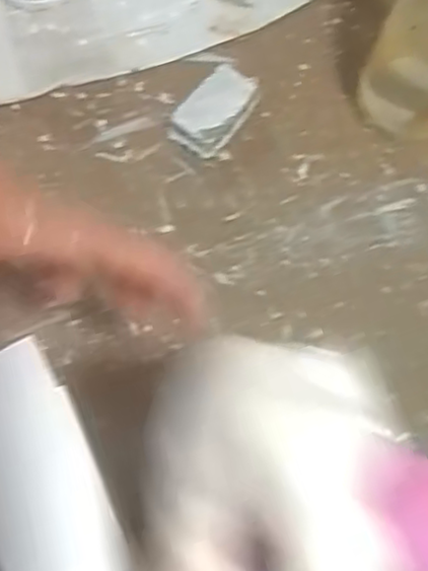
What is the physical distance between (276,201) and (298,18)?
6.74 inches

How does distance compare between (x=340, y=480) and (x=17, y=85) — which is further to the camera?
(x=17, y=85)

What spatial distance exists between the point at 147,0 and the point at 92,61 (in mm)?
80

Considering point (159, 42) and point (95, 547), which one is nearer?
point (95, 547)

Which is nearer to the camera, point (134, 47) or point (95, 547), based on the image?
point (95, 547)

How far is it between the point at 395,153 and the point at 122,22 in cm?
23.5

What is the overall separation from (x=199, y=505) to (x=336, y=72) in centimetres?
43.1

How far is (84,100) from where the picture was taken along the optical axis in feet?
1.665

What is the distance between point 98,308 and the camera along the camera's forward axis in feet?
1.487

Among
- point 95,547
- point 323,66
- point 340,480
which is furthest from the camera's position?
point 323,66

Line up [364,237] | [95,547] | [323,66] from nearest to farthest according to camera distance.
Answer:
[95,547] < [364,237] < [323,66]

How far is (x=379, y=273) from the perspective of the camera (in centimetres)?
47.7

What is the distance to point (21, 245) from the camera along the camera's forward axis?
9.10 inches

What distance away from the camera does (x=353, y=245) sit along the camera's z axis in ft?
1.585

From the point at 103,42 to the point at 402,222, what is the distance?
0.859ft

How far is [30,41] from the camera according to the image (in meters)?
0.518

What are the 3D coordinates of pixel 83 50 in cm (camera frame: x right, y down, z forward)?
(-10.0, -18.0, 51.7)

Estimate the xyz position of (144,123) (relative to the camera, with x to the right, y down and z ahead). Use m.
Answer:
(-0.051, -0.119, 0.505)

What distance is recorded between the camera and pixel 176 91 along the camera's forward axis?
519 millimetres

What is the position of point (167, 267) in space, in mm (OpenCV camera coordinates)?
(-17, -7, 255)

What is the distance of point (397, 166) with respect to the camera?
50.7cm

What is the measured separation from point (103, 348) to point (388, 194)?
22.5cm

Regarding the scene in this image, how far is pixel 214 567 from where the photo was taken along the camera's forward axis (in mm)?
180
